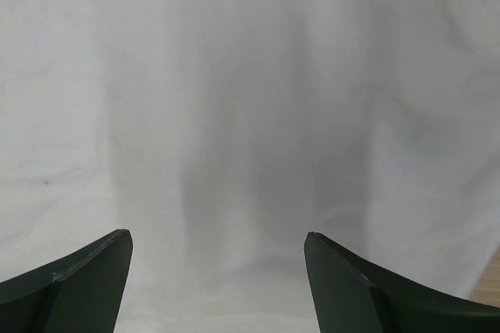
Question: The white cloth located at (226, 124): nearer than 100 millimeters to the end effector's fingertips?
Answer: yes

